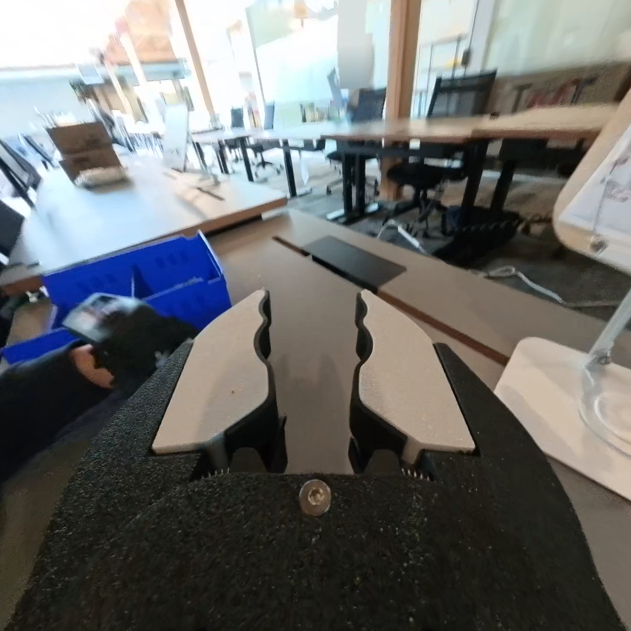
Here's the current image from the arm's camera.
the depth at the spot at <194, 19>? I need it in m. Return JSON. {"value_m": 4.72}
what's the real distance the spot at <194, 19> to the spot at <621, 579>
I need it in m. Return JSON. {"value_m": 7.49}
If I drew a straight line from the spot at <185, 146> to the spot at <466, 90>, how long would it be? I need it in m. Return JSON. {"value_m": 2.08}
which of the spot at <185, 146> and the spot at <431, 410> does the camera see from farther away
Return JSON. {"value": "spot at <185, 146>"}
